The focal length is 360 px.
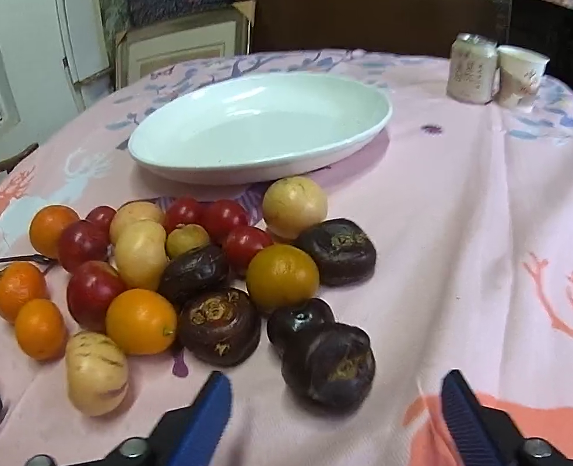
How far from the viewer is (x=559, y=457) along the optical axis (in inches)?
1.99

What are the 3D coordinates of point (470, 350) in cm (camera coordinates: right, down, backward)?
(8.5, 5.3, -14.5)

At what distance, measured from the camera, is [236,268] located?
202mm

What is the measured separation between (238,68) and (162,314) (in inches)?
21.70

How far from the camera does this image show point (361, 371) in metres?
0.136

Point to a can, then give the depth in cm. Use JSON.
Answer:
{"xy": [472, 67], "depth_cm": 38.6}

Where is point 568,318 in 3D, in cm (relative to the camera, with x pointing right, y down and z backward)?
(16.1, 4.4, -15.5)

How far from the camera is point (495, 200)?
0.789ft

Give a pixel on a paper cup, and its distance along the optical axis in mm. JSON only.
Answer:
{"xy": [521, 69], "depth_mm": 359}

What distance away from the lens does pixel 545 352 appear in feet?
0.469

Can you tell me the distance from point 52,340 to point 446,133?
15.16 inches

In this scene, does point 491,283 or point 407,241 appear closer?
point 491,283

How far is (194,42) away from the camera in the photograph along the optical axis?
1219 millimetres

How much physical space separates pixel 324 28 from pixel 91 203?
1.069m

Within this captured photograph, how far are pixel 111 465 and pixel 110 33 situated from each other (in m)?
1.765

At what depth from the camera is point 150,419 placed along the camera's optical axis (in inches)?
5.85

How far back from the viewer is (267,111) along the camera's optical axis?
0.402m

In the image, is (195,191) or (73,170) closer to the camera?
(195,191)

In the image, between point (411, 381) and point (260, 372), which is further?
point (260, 372)
